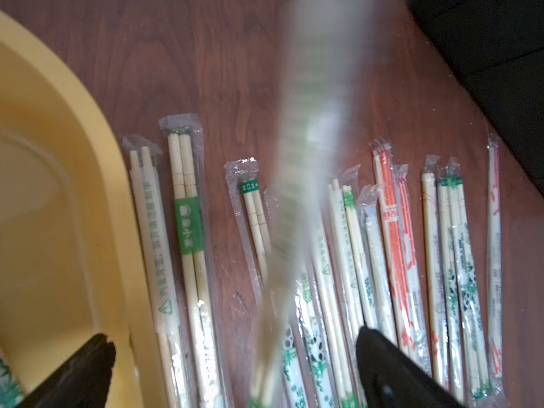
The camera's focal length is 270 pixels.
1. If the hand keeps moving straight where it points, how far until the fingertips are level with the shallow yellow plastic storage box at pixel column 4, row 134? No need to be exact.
4 centimeters
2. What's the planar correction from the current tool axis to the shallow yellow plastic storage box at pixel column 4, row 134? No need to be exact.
left 9 centimeters and up 6 centimeters
